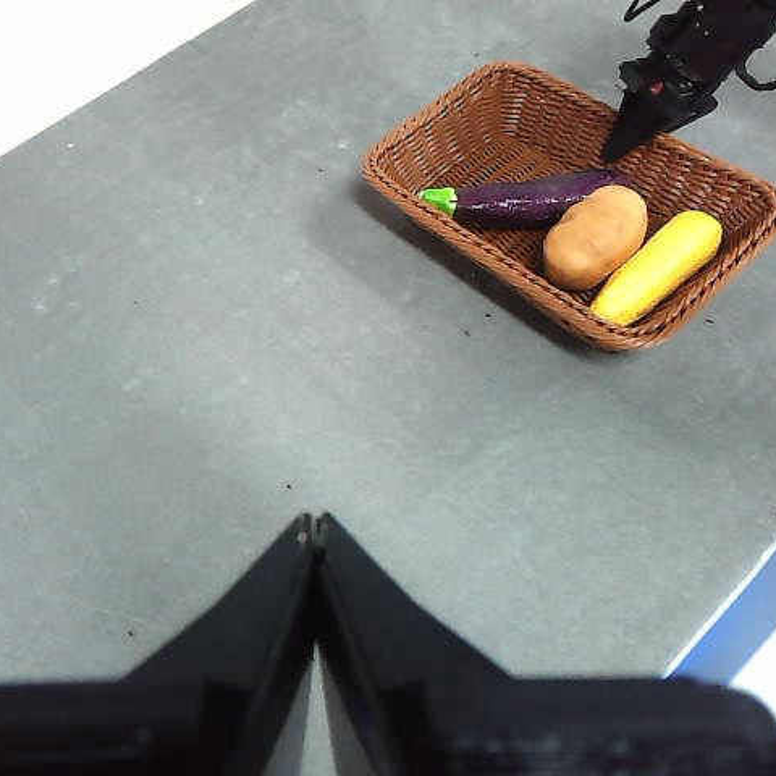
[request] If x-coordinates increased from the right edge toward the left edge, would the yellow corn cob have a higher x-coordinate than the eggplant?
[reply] no
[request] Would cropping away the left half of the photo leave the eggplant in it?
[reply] yes
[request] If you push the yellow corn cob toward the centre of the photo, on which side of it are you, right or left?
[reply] right
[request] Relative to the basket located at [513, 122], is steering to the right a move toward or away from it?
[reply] toward
